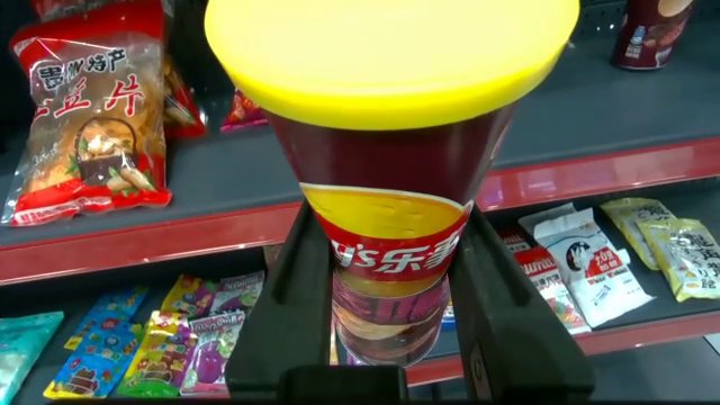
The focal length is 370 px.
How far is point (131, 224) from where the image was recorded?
14.67 inches

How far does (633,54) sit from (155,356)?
92.1 centimetres

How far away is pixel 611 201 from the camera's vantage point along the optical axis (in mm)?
852

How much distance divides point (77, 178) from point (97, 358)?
1.652ft

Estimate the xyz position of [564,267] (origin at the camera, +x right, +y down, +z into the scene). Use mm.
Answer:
(402, 111, 708)

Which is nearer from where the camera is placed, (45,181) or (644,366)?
(45,181)

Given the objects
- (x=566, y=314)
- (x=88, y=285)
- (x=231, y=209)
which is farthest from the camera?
(x=88, y=285)

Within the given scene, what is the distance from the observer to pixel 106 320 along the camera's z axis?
2.500 ft

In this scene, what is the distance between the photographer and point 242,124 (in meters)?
0.497

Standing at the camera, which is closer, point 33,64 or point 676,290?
point 33,64

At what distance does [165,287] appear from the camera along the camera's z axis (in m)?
0.822

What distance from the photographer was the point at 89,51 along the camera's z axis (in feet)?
1.383

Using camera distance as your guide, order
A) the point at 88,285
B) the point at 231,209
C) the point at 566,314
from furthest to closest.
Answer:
the point at 88,285 → the point at 566,314 → the point at 231,209

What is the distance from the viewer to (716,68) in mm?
466

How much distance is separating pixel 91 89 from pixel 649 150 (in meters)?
0.595

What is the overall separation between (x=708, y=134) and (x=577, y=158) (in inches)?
5.32

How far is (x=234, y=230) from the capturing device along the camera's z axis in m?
0.369

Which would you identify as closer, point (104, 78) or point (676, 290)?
point (104, 78)

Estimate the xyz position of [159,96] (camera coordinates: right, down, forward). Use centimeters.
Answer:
(-24.0, -13.8, 43.7)

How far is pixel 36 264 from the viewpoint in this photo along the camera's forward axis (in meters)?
0.380

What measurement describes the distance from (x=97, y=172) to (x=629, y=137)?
552 millimetres

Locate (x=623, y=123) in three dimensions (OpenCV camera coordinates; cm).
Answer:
(28.8, -9.5, 39.2)

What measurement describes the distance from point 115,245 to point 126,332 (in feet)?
1.585
